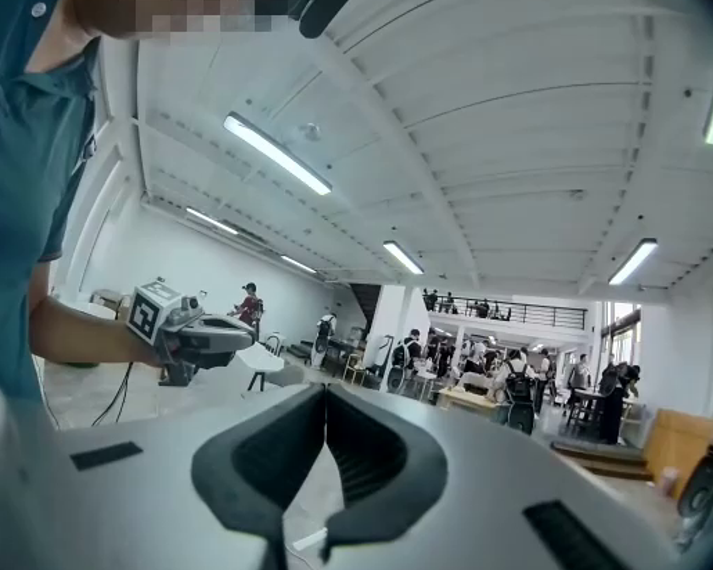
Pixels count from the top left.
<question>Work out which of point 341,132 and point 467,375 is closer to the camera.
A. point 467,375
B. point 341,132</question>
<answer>B</answer>
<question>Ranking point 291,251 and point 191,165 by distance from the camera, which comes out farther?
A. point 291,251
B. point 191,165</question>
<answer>A</answer>
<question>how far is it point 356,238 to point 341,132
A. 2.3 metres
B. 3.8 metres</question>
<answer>A</answer>
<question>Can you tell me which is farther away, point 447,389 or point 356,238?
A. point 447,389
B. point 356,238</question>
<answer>B</answer>
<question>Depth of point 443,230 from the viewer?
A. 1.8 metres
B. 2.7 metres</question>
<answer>B</answer>
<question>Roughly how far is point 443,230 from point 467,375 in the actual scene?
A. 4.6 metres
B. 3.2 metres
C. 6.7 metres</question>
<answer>B</answer>
